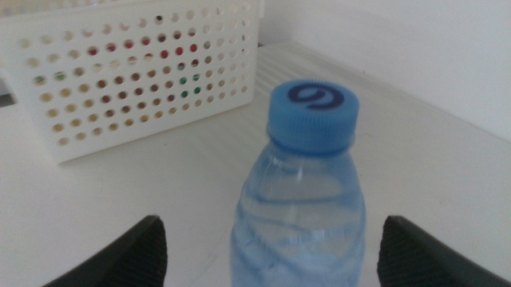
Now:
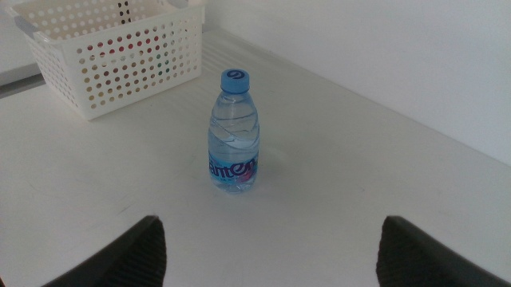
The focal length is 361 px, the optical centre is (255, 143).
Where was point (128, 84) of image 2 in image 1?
[126, 109]
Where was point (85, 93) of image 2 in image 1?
[45, 120]
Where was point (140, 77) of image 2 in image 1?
[148, 99]
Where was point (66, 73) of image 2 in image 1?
[7, 83]
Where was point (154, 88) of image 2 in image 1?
[174, 117]
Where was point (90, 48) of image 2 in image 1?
[48, 40]
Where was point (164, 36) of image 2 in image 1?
[191, 32]
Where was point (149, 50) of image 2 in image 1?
[165, 54]
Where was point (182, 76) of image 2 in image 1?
[222, 101]
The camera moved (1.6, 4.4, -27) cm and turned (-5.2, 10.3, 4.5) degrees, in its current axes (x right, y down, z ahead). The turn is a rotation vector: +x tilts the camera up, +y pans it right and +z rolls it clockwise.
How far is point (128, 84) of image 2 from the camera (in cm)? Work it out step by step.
Match in image 1: (126, 109)
Lens distortion: small
Corrected for the turn = (126, 109) rotated by (5.2, -10.3, -4.5) degrees = (41, 85)
Disparity in x = 41 − 128 = -87 px
Pixels from centre = 41 − 255 = -214 px
Depth = (focal length × move right − pixels from centre × move ahead) ÷ disparity = (361 × 1.6 − (-214) × (-27)) ÷ (-87) = (577.6 − 5778) ÷ (-87) = -5200.4 ÷ (-87) = 59.8 cm
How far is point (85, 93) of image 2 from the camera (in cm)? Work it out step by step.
Match in image 1: (45, 120)
Lens distortion: small
Corrected for the turn = (45, 120) rotated by (5.2, -10.3, -4.5) degrees = (-58, 103)
Disparity in x = -58 − 85 = -143 px
Pixels from centre = -58 − 255 = -313 px
Depth = (focal length × move right − pixels from centre × move ahead) ÷ disparity = (361 × 1.6 − (-313) × (-27)) ÷ (-143) = (577.6 − 8451) ÷ (-143) = -7873.4 ÷ (-143) = 55.1 cm
